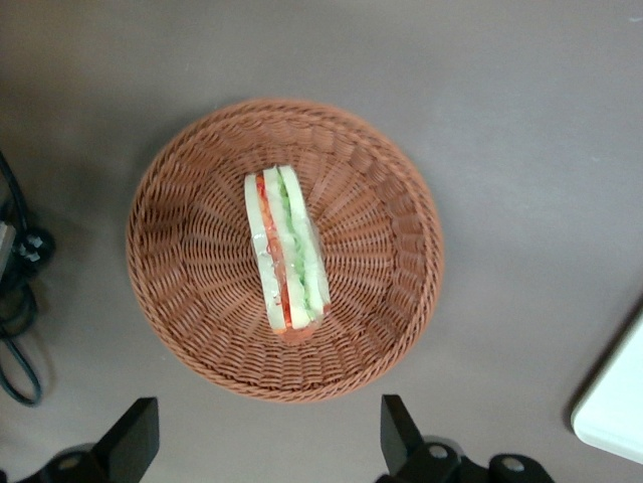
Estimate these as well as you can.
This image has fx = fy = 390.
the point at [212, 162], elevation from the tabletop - 2.2 centimetres
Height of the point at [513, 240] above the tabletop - 0.0 centimetres
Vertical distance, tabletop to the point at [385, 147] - 5.2 centimetres
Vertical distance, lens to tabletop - 39.1 centimetres
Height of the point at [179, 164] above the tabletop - 4.3 centimetres
